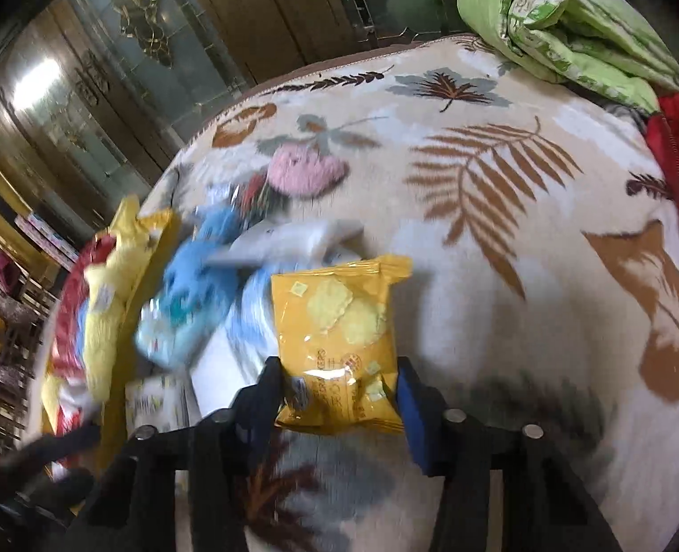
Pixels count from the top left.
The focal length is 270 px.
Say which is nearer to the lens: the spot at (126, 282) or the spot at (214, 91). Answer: spot at (126, 282)
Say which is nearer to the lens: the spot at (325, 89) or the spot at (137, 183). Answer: spot at (325, 89)
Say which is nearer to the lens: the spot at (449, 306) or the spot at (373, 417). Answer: spot at (373, 417)
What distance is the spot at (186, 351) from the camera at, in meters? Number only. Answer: 0.142
